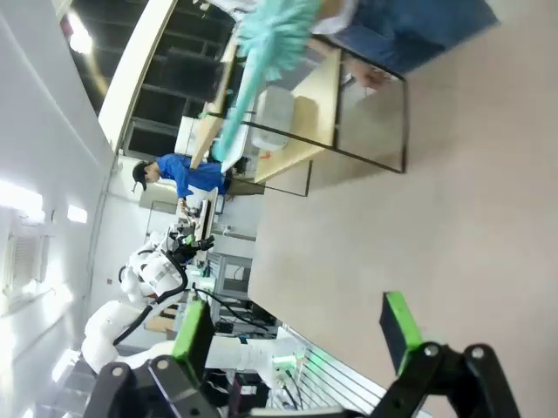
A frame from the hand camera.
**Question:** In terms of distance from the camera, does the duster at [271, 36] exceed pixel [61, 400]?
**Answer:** No

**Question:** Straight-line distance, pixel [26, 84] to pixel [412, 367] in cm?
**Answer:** Roughly 287.1 cm

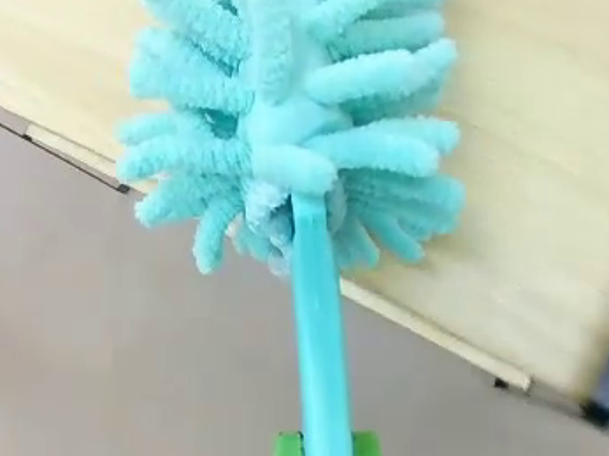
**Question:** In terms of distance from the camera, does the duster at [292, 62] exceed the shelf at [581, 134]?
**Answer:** No

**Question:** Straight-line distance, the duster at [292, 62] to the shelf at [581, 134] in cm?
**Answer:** Roughly 9.9 cm

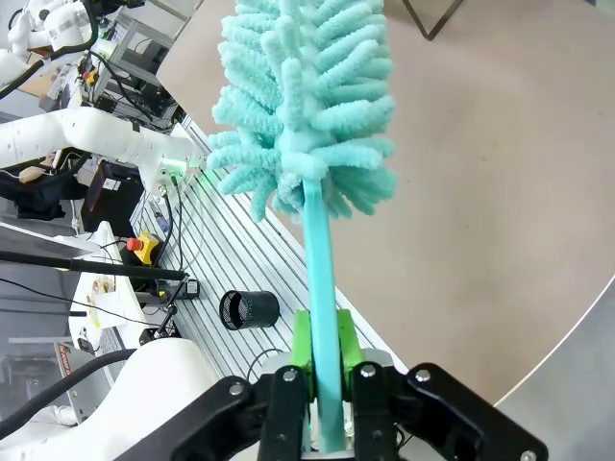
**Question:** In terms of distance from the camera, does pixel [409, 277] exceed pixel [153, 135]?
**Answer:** No

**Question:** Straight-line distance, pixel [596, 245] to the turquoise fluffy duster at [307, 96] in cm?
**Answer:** Roughly 37.4 cm

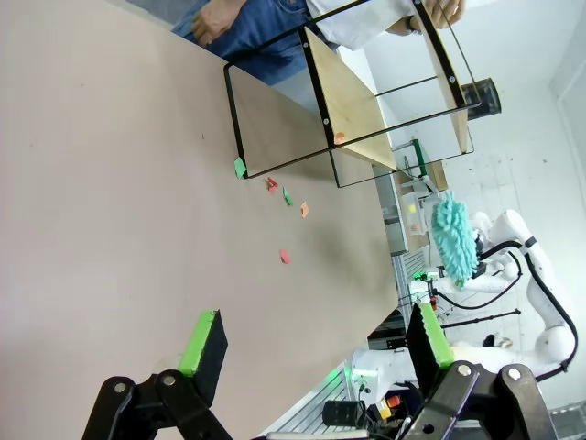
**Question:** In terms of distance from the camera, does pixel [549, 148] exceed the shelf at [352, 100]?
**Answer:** Yes

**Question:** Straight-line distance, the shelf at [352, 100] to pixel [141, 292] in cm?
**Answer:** Roughly 46.6 cm

